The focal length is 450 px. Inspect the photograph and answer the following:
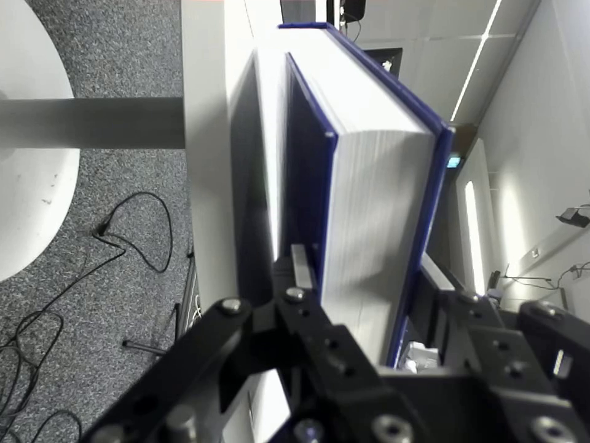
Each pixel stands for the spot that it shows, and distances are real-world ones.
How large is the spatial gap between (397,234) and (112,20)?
141.4 centimetres

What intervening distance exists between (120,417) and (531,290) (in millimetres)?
4345

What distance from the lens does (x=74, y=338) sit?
112.9 centimetres

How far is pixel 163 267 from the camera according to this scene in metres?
1.65

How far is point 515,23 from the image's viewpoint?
4.43 m

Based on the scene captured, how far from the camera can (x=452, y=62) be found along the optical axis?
189.65 inches

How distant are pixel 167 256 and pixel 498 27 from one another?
426.2cm

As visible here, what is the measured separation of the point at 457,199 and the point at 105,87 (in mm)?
4659

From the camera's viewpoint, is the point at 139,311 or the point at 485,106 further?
the point at 485,106

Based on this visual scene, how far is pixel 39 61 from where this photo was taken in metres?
0.92

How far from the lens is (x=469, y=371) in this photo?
0.10 metres

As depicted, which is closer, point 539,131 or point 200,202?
point 200,202

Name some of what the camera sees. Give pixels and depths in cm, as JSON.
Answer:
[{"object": "white page block", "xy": [372, 215], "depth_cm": 14.3}]

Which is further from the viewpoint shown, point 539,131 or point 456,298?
point 539,131

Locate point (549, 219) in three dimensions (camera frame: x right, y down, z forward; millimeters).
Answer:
(2044, -17, 3668)

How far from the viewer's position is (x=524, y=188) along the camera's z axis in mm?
4135

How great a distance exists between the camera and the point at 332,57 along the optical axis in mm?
213

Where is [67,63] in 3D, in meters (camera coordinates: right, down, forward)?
(-0.570, -0.397, 1.104)
